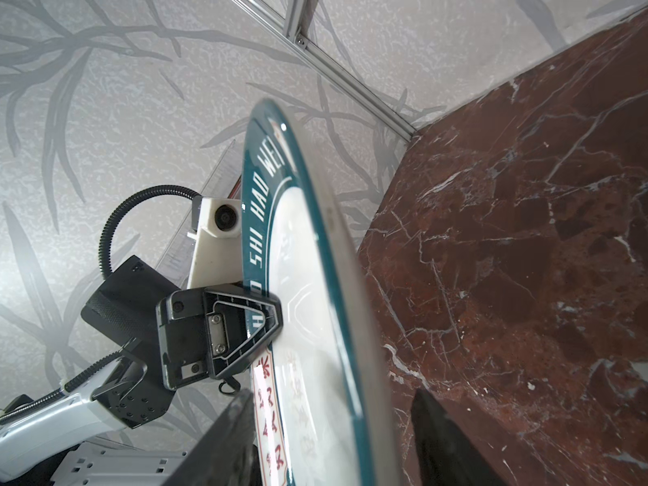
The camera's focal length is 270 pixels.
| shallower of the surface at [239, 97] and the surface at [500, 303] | The surface at [500, 303]. |
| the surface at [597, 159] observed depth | 11 inches. |
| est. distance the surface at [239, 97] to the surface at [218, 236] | 22 inches. |
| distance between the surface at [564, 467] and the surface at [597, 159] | 10 inches. |
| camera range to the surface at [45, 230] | 24 inches. |
